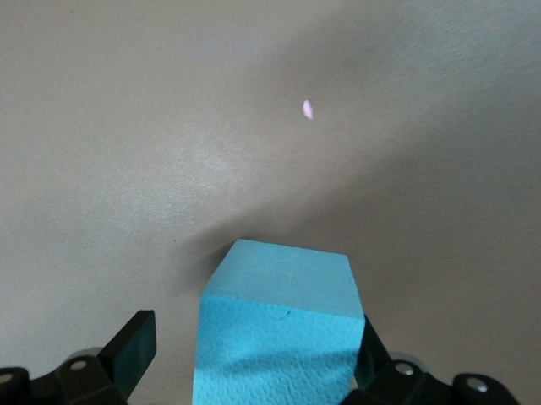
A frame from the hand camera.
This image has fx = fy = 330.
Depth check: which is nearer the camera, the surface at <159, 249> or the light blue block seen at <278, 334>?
The light blue block seen at <278, 334>
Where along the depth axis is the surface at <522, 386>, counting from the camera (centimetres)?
About 18.1 cm
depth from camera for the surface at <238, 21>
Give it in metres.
About 0.151 m
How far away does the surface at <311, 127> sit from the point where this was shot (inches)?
About 6.3 in
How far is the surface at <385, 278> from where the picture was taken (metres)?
About 0.174 m
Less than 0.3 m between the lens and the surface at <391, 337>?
Yes
